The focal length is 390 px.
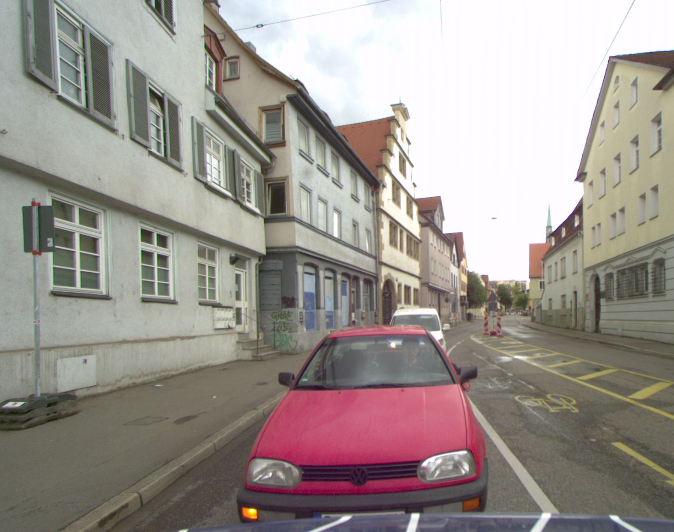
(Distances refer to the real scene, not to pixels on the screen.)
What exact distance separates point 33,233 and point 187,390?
402 cm

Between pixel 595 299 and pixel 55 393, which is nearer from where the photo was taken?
pixel 55 393

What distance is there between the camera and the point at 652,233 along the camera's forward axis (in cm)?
1534

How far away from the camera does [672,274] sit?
13757mm

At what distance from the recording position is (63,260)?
7.50 m

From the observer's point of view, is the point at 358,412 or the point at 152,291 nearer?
the point at 358,412

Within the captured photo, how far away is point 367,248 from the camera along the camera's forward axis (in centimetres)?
2272

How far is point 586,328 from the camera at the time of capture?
77.0 ft

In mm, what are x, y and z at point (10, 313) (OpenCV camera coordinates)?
(-4499, 752, 6546)

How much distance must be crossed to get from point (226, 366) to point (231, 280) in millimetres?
2619

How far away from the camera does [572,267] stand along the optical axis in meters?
27.6

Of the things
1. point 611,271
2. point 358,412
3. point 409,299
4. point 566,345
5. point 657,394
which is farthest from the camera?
point 409,299

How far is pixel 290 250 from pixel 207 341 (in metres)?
4.92

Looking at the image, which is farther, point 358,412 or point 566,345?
point 566,345

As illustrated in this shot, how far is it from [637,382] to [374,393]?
7612 millimetres

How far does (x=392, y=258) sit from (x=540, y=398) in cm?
2009

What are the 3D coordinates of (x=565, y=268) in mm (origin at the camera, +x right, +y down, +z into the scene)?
(19526, 16, 30135)

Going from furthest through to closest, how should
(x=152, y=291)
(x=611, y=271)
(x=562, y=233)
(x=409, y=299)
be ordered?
(x=562, y=233) > (x=409, y=299) > (x=611, y=271) > (x=152, y=291)

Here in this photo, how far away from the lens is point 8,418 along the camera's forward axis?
567cm

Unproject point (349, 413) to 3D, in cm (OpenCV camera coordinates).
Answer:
(11, 116, 297)

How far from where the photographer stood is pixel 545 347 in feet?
51.6

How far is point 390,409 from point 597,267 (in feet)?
82.7

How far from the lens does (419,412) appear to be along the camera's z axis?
113 inches
